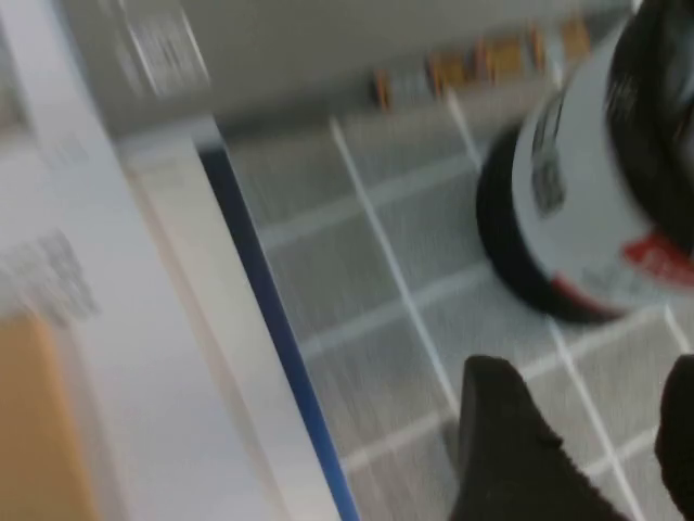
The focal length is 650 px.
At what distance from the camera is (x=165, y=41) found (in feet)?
0.76

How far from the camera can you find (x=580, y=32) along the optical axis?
0.28m

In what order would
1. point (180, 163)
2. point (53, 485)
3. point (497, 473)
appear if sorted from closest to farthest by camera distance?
1. point (497, 473)
2. point (53, 485)
3. point (180, 163)

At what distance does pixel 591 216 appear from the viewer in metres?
0.19

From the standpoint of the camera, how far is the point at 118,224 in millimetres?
167

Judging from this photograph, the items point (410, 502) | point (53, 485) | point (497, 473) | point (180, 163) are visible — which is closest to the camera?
point (497, 473)

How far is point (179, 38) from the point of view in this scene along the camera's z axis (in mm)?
233

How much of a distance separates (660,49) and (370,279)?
117 millimetres

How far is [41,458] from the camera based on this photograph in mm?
151

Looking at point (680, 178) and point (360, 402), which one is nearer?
point (680, 178)

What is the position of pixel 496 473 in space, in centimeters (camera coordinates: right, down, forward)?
(1.7, 2.2, 7.2)

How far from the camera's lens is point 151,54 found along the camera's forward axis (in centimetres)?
23.0

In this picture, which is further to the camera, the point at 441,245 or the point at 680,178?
the point at 441,245

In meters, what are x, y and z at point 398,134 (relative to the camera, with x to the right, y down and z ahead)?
(0.022, -0.052, 0.249)

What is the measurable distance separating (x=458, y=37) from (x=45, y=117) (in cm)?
16.0

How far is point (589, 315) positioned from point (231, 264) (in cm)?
13.3

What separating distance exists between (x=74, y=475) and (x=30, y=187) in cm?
7.0

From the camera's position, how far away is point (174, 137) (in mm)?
177

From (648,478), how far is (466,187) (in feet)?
0.41

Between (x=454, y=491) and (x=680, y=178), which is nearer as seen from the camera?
(x=680, y=178)

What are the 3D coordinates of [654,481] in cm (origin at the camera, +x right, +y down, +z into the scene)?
(11.5, 7.7, 24.2)

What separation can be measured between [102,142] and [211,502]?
0.10 meters

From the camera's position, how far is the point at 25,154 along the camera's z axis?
0.540 ft
